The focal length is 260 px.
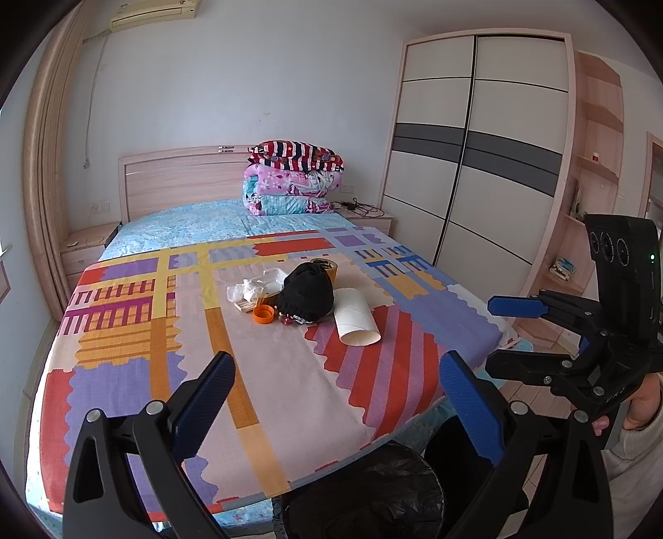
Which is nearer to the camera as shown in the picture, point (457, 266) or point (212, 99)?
point (212, 99)

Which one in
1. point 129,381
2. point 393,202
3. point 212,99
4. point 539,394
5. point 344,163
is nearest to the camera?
point 129,381

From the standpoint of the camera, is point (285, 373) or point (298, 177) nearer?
point (285, 373)

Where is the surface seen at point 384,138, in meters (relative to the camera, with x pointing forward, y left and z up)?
(2.208, -0.456, 1.450)

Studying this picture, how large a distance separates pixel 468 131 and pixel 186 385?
2196mm

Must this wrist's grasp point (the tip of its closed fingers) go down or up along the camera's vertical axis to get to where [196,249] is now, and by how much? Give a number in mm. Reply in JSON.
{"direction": "up", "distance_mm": 109}

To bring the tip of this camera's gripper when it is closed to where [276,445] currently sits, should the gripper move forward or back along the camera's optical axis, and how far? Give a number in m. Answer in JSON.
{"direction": "forward", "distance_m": 0.073}

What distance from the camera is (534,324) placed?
5.201 feet

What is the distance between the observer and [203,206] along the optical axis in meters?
1.685

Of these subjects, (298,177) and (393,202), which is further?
(393,202)

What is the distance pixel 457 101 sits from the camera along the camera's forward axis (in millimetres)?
1526

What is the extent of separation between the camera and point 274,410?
0.777ft

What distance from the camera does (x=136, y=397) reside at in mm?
196

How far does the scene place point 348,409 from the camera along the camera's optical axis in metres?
0.253

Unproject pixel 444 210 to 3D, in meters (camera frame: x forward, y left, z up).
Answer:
(1.948, -0.886, 0.615)

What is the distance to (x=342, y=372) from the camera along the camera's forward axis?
29.8cm

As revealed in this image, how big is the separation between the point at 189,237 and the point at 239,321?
1115 millimetres

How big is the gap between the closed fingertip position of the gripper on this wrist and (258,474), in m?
0.164

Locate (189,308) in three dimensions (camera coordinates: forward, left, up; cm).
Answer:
(34.0, 22.7, -3.7)

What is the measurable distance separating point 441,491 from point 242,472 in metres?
0.284

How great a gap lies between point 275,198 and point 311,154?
403 mm

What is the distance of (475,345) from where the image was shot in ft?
1.211

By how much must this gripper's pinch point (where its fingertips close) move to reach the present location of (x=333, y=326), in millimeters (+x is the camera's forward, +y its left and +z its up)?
(236, 7, -26)

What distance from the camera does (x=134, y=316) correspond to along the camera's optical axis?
0.969 feet

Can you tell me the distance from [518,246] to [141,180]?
2793 millimetres

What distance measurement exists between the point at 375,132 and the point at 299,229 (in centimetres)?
145.7

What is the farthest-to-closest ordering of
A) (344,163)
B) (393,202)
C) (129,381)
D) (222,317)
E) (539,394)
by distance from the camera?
(393,202)
(344,163)
(539,394)
(222,317)
(129,381)
